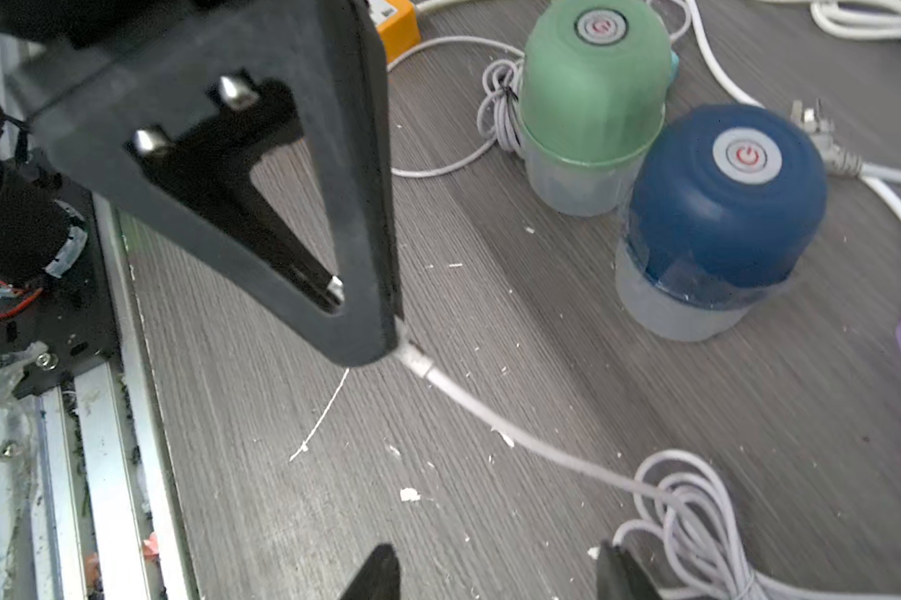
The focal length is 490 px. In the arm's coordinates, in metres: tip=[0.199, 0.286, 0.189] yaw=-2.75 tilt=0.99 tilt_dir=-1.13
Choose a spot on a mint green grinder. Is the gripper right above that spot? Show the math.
Mint green grinder: at (596, 75)
Where the gripper would land: (529, 582)
Offset right in the picture ~ 0.040 m
Offset up in the picture ~ 0.213 m
Picture right, in the arm's axes = (cos(yaw), sin(yaw)) = (cos(-2.75), sin(-2.75)) = (-0.924, -0.382)
Picture up, in the arm's axes = (-sin(yaw), cos(yaw)) = (0.382, -0.924)
Move = offset right * picture right + offset up * picture up = 0.040 * (-0.924, -0.382) + 0.213 * (0.382, -0.924) = (0.044, -0.212) m
New position = tip + move = (0.199, 0.286) + (0.044, -0.212) = (0.243, 0.074) m
Distance to move = sqrt(0.044**2 + (-0.212)**2) = 0.217 m
Lined up (within 0.02 m)? 0.217 >= 0.02, so no
